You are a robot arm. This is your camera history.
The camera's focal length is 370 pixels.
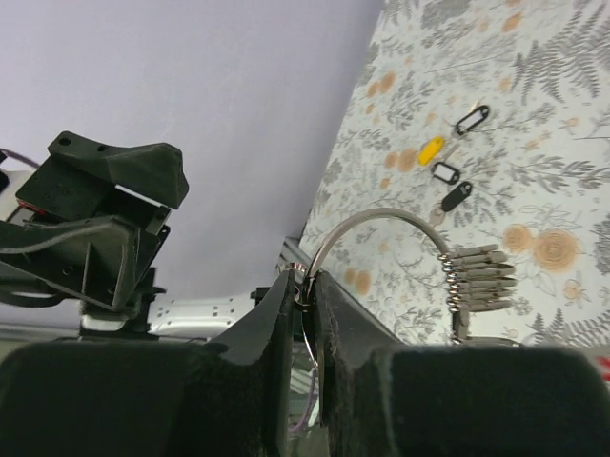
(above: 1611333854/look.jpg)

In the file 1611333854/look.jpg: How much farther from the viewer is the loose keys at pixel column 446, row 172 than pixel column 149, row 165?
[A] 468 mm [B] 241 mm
B
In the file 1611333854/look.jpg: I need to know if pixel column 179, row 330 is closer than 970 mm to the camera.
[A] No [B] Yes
B
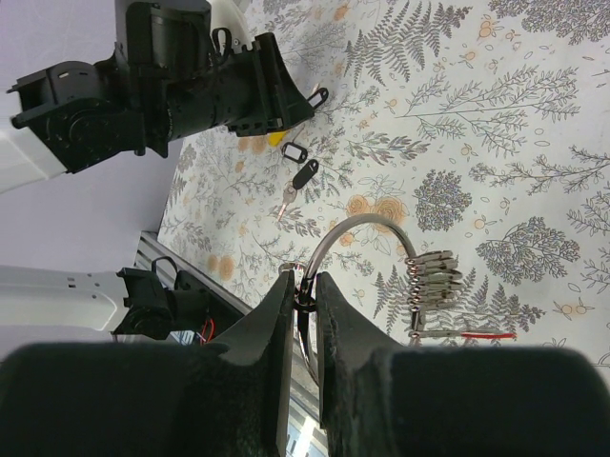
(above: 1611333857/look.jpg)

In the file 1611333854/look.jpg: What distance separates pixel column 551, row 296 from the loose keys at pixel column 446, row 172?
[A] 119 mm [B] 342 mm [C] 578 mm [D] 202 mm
D
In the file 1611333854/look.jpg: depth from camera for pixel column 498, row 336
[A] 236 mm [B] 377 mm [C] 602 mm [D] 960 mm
B
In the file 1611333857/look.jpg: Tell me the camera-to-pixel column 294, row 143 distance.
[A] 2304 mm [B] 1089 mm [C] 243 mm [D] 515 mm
D
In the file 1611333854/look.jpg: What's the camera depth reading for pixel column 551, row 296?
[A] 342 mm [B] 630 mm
A
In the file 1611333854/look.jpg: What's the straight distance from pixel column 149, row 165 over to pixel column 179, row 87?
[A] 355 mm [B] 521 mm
B
